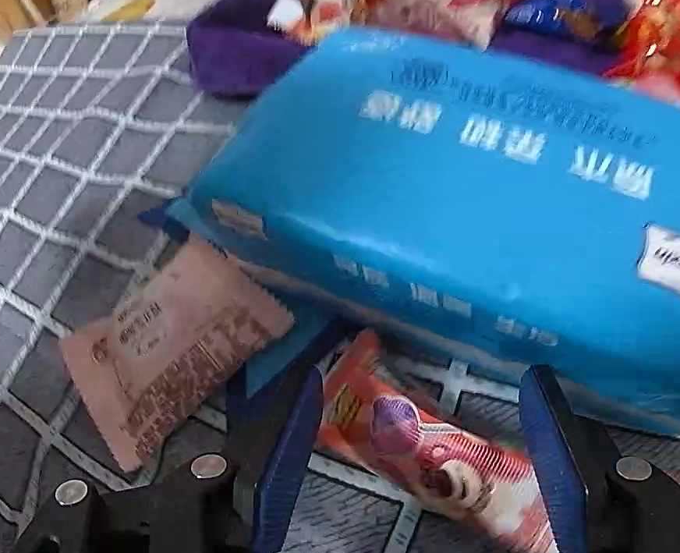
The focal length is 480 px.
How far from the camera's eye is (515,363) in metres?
0.113

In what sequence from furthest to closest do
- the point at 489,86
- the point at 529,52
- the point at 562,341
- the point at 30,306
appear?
1. the point at 529,52
2. the point at 30,306
3. the point at 489,86
4. the point at 562,341

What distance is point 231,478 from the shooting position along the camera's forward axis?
0.079 m

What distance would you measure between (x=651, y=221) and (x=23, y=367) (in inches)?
8.89

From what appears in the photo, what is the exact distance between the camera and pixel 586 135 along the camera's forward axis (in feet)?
0.346

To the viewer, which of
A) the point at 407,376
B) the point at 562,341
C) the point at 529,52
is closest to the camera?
the point at 562,341

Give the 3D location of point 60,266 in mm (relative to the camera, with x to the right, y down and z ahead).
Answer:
(-132, -3, 198)

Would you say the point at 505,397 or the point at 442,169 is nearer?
the point at 442,169

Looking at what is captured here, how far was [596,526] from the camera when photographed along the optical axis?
60mm

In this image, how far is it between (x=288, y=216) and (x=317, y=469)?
75 mm

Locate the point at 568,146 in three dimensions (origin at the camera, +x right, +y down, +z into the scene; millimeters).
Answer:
(55, -32, 105)

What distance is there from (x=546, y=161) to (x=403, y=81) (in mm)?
48

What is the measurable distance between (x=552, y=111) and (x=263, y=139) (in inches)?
3.10

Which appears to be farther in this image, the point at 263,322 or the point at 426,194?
the point at 263,322

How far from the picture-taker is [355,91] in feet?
0.424

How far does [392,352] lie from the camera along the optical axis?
0.492 feet

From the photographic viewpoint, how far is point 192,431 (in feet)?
0.493

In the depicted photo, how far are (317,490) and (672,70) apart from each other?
0.715 feet

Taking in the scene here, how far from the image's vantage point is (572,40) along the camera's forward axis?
0.674 feet

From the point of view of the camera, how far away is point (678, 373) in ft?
0.262

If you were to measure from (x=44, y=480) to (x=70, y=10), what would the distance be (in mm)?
845

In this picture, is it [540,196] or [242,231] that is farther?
[242,231]

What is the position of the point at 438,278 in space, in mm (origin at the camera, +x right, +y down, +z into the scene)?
(21, 1, 101)
